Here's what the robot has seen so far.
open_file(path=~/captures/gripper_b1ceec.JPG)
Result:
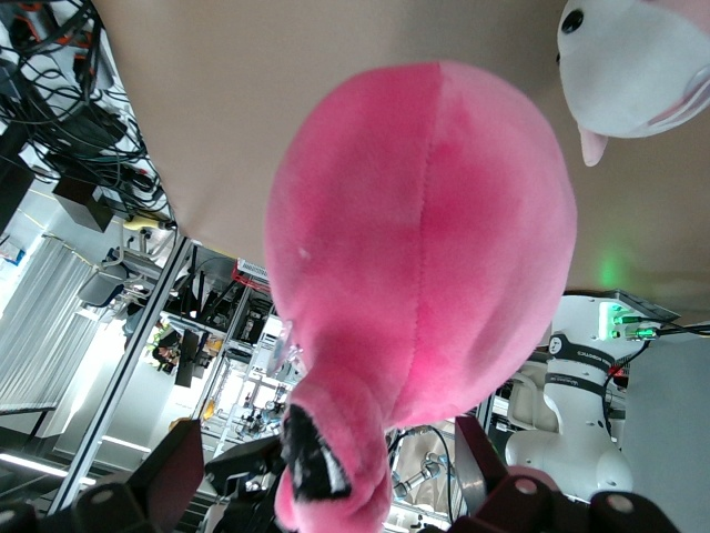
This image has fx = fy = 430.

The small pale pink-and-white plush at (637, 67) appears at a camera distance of 259 millimetres.
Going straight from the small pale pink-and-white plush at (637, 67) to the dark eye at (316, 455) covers 291 millimetres.
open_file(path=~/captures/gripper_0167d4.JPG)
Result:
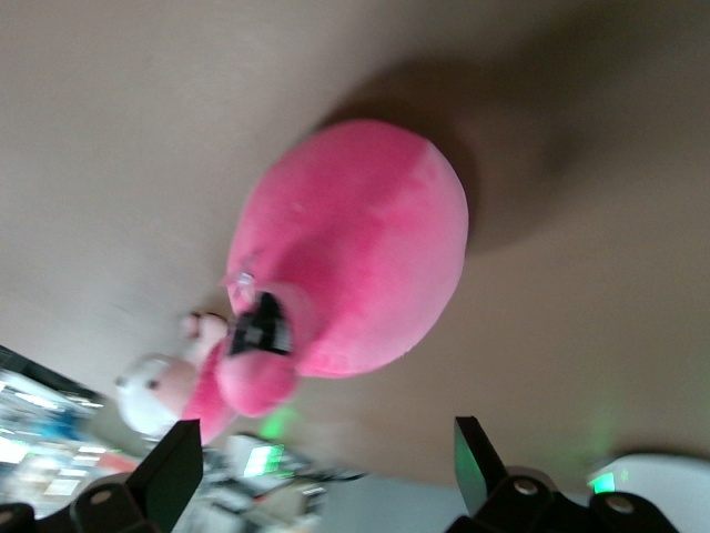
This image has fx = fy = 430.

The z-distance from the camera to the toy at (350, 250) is 218 millimetres.
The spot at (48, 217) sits 564 millimetres from the camera.
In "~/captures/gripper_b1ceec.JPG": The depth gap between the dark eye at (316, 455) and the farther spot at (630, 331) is 660 millimetres.
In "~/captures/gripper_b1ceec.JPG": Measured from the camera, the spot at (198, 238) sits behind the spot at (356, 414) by 1174 millimetres.
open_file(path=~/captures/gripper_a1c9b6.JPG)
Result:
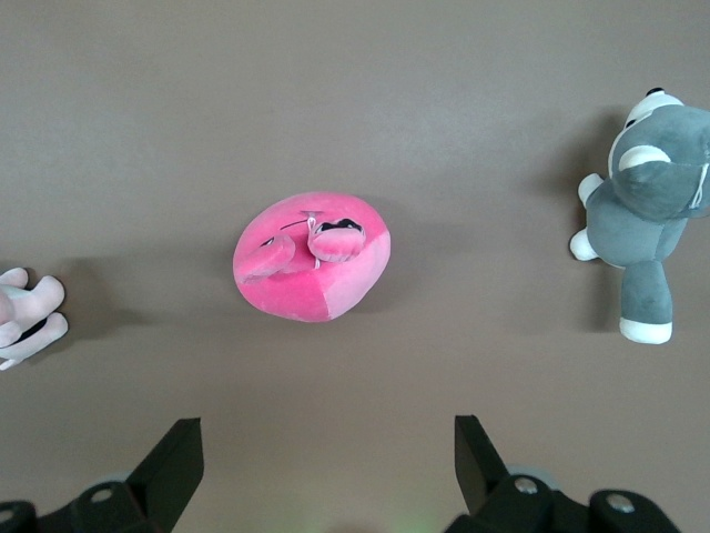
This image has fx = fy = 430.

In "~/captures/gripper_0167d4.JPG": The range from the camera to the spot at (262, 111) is 306 millimetres.
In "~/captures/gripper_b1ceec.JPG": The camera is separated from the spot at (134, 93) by 738 millimetres.
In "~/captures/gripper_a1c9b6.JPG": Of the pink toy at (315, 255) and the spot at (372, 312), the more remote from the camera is the spot at (372, 312).
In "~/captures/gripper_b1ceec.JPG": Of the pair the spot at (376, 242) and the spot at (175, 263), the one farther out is the spot at (175, 263).
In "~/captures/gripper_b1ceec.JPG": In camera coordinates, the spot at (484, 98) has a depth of 248 millimetres.
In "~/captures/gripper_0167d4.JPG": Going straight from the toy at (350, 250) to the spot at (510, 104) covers 125 millimetres.
